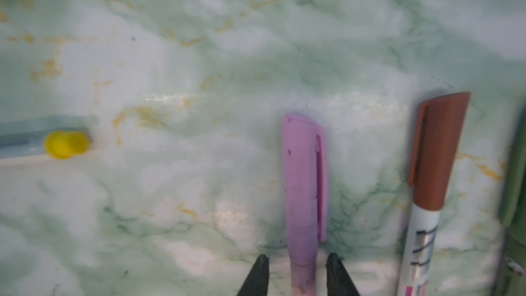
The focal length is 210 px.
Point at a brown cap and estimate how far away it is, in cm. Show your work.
Location: (441, 113)
Edges: (419, 205), (446, 95)
Apparent size = sqrt((446 - 419)^2 + (205 - 95)^2) = 113 px
True size: about 4.0 cm
Distance from the camera = focal length * true size / apparent size = 210 * 4.0 / 113 = 7.4 cm
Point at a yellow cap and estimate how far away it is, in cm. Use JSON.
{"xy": [65, 144], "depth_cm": 7.5}
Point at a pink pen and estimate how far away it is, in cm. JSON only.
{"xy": [303, 133], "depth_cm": 7.3}
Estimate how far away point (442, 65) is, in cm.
7.6
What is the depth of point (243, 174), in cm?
8.8
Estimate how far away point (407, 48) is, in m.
0.07
